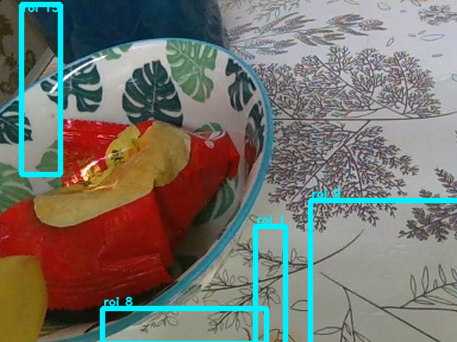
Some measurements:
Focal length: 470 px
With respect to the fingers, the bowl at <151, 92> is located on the left.
